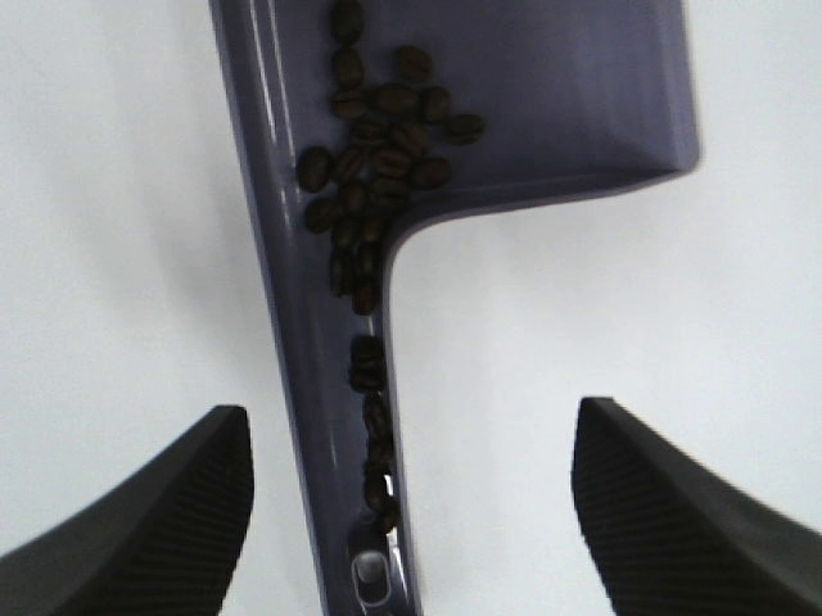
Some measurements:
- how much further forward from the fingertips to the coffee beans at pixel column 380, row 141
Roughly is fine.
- 9 centimetres along the approach axis.
